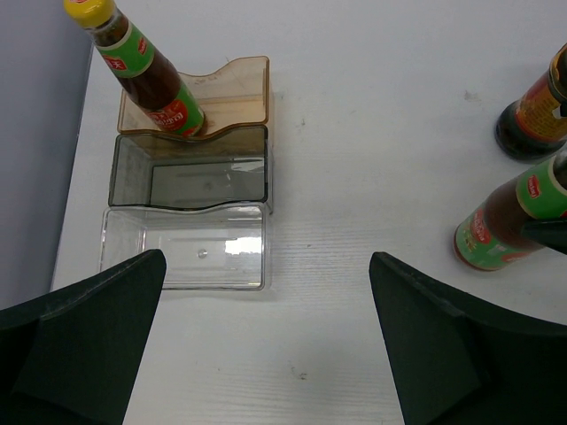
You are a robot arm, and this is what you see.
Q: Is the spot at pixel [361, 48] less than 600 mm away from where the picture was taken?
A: yes
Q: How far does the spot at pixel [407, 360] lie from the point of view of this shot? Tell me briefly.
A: Approximately 107 mm.
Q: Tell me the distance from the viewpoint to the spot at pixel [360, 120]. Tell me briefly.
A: The camera is 398 mm from the spot at pixel [360, 120].
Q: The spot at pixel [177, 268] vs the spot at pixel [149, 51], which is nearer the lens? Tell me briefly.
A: Should be the spot at pixel [149, 51].
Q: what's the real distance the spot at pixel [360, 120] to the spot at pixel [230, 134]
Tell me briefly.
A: roughly 151 mm
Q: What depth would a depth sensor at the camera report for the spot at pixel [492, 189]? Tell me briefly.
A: The depth is 360 mm.
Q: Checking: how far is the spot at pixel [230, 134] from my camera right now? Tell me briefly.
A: It's roughly 355 mm from the lens.
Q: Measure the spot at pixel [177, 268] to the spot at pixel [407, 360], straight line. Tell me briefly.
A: I get 312 mm.
